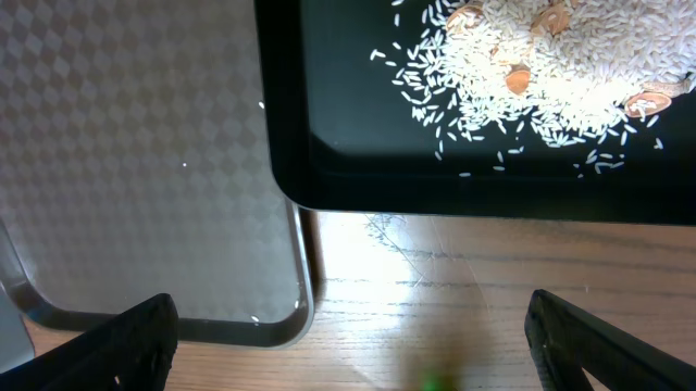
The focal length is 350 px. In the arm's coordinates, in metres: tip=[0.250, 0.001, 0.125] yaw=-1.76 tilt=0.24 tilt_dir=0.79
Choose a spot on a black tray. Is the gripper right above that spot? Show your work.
Black tray: pixel (353, 161)
Going straight down, the gripper lands at: (386, 195)
Error right in the image ≈ -0.023 m
Error up in the image ≈ 0.015 m
Image right, in the arm's axes = (cos(yaw), sin(yaw)) = (cos(-1.76), sin(-1.76)) = (-0.188, -0.982)
Image up, in the arm's axes = (-sin(yaw), cos(yaw)) = (0.982, -0.188)
Move = error right * image right + error up * image up = -0.023 * (-0.188, -0.982) + 0.015 * (0.982, -0.188) = (0.019, 0.020) m
Goal = tip + move = (0.250, 0.001) + (0.019, 0.020) = (0.269, 0.021) m
Distance to move = sqrt(0.019^2 + 0.020^2) = 0.028 m
Lined up (within 0.02 m)? 0.028 >= 0.02, so no
